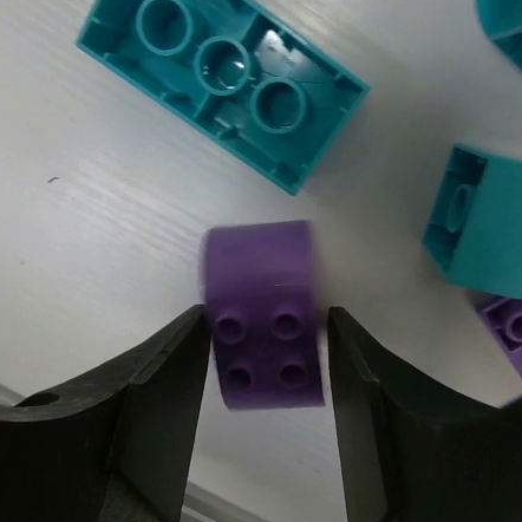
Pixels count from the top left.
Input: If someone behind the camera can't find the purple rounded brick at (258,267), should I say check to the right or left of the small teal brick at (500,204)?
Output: left
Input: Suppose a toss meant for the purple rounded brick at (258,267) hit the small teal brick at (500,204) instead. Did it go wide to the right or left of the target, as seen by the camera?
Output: right
